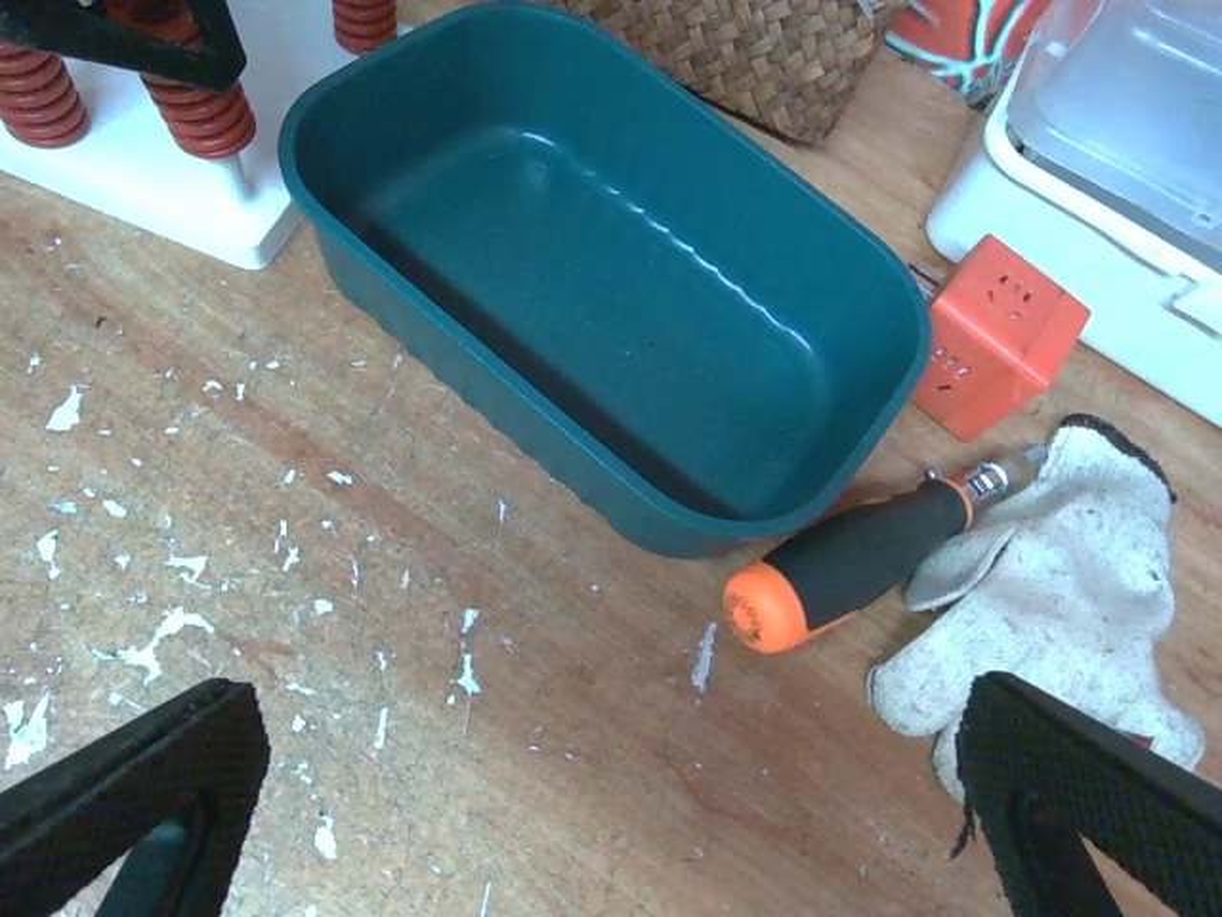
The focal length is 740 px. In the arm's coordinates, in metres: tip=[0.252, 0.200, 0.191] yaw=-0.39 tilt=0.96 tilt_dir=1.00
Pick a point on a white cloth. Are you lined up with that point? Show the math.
White cloth: at (1058, 581)
Spot straight below the gripper: (489, 784)
Offset right in the picture ≈ 0.217 m
Offset up in the picture ≈ 0.074 m
Picture right, in the arm's axes = (cos(yaw), sin(yaw)) = (cos(-0.39), sin(-0.39)) = (0.925, -0.380)
Picture up, in the arm's axes = (-sin(yaw), cos(yaw)) = (0.380, 0.925)
Move = offset right × picture right + offset up × picture up = 0.217 × (0.925, -0.380) + 0.074 × (0.380, 0.925) = (0.229, -0.014) m
Target = tip + move = (0.252, 0.200) + (0.229, -0.014) = (0.481, 0.186) m
Distance to move = √(0.229² + (-0.014)²) = 0.229 m
Lined up (within 0.02 m)? 0.229 ≥ 0.02, so no
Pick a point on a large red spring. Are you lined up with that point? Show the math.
Large red spring: at (44, 113)
Spot straight below the gripper: (489, 784)
Offset right in the picture ≈ -0.192 m
Offset up in the picture ≈ 0.233 m
Picture right, in the arm's axes = (cos(yaw), sin(yaw)) = (cos(-0.39), sin(-0.39)) = (0.925, -0.380)
Picture up, in the arm's axes = (-sin(yaw), cos(yaw)) = (0.380, 0.925)
Move = offset right × picture right + offset up × picture up = -0.192 × (0.925, -0.380) + 0.233 × (0.380, 0.925) = (-0.089, 0.288) m
Target = tip + move = (0.252, 0.200) + (-0.089, 0.288) = (0.163, 0.488) m
Distance to move = √((-0.089)² + 0.288²) = 0.301 m
Lined up (within 0.02 m)? 0.301 ≥ 0.02, so no
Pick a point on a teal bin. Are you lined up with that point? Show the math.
Teal bin: at (684, 333)
Spot straight below the gripper: (489, 784)
Offset right in the picture ≈ 0.076 m
Offset up in the picture ≈ 0.192 m
Picture right, in the arm's axes = (cos(yaw), sin(yaw)) = (cos(-0.39), sin(-0.39)) = (0.925, -0.380)
Picture up, in the arm's axes = (-sin(yaw), cos(yaw)) = (0.380, 0.925)
Move = offset right × picture right + offset up × picture up = 0.076 × (0.925, -0.380) + 0.192 × (0.380, 0.925) = (0.143, 0.149) m
Target = tip + move = (0.252, 0.200) + (0.143, 0.149) = (0.395, 0.349) m
Distance to move = √(0.143² + 0.149²) = 0.207 m
Lined up (within 0.02 m)? 0.207 ≥ 0.02, so no
